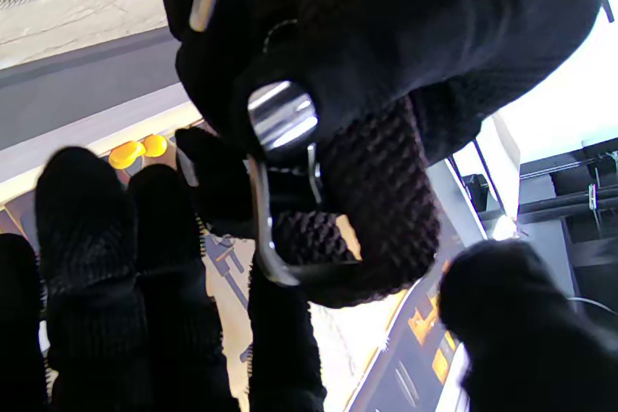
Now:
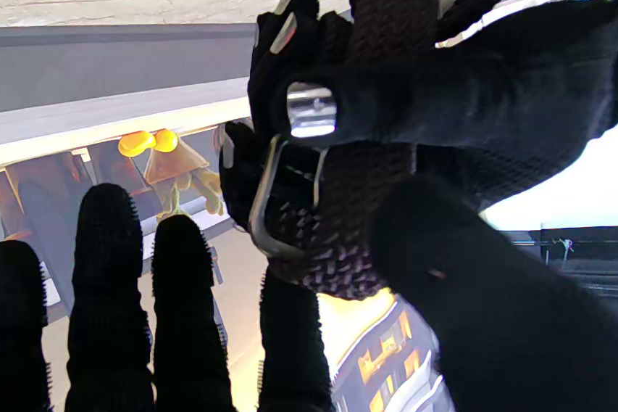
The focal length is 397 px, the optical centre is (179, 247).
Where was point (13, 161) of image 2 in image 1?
[11, 197]
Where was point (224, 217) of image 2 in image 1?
hidden
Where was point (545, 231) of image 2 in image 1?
[588, 147]
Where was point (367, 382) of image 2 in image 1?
[423, 342]
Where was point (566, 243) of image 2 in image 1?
[614, 155]
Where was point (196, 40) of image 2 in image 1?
[164, 42]
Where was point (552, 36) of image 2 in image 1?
out of view
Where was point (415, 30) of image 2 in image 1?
out of view
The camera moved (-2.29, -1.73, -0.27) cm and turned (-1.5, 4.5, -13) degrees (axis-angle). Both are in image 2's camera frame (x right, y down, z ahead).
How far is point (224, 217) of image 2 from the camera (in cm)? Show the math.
Same point in image 1: hidden, so can't triangulate
Depth by eye ≈ 58.7 cm
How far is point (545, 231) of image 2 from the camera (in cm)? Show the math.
Same point in image 1: (588, 147)
Lens distortion: too large to triangulate
Depth by eye ≈ 435.1 cm
